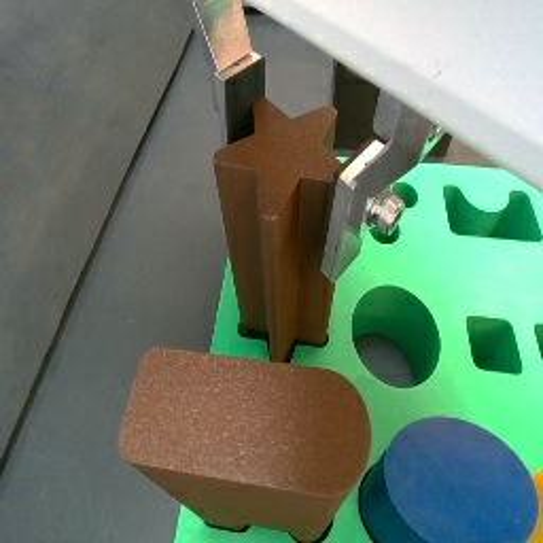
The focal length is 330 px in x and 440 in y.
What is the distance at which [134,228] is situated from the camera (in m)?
0.320

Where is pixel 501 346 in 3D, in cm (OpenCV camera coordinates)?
(14.9, 3.5, 20.8)

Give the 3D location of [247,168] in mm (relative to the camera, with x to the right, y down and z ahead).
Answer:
(-7, -30, 127)

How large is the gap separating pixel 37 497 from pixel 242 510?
0.620 ft

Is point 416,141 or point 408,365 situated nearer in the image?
point 416,141

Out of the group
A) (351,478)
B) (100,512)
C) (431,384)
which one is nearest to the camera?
(351,478)

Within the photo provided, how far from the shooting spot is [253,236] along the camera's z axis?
14.2 cm

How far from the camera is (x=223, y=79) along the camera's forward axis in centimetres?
13.2

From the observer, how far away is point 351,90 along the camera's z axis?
1.024ft

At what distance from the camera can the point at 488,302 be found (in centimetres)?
20.7

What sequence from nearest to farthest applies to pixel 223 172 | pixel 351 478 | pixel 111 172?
pixel 351 478, pixel 223 172, pixel 111 172

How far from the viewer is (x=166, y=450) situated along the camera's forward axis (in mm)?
80

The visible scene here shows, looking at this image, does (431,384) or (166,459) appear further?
(431,384)

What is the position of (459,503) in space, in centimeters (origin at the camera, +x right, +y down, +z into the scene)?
(6.9, 6.1, 11.6)

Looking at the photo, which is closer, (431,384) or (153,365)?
(153,365)

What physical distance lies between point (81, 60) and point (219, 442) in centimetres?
36.7

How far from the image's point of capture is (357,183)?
4.13 inches

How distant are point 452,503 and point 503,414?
0.086 metres

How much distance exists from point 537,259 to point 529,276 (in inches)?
0.56

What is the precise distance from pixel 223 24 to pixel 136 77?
30.3 cm

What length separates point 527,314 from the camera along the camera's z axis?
0.202 m

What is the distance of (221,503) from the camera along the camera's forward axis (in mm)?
104

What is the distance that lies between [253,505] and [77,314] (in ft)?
0.787
